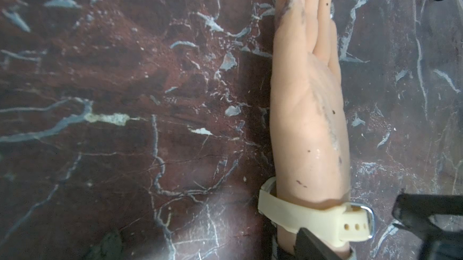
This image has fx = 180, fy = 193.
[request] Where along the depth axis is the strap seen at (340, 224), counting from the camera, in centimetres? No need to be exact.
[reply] 9 centimetres
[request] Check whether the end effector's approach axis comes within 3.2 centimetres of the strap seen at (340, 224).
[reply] no
